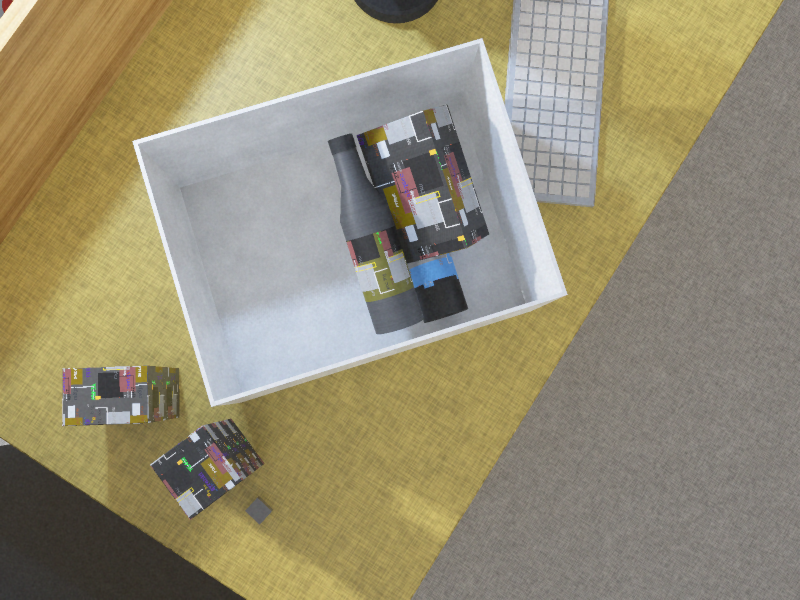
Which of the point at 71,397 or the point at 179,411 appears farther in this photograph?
the point at 179,411

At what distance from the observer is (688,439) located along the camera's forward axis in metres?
2.095

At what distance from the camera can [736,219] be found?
7.048 feet

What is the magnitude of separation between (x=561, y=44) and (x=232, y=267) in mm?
534

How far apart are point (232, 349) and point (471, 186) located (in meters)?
0.378

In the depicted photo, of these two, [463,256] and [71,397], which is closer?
[71,397]

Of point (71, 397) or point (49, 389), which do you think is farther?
point (49, 389)

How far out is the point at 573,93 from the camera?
1200 millimetres

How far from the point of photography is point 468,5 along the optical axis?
1224 mm

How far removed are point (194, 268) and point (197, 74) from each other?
0.287m

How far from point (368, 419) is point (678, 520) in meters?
1.195

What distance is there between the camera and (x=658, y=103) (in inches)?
48.03

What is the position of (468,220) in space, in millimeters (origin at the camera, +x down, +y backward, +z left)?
(-92, -1037, -80)

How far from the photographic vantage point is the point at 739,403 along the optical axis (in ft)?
6.912

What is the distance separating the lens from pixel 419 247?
3.456 ft

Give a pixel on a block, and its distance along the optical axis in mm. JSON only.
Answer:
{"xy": [259, 510], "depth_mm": 1135}

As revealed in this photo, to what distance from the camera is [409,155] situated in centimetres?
102.3

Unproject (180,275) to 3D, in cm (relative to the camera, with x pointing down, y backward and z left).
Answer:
(-2.7, -97.9, 24.1)

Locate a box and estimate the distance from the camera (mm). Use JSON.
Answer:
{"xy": [120, 395], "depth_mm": 995}
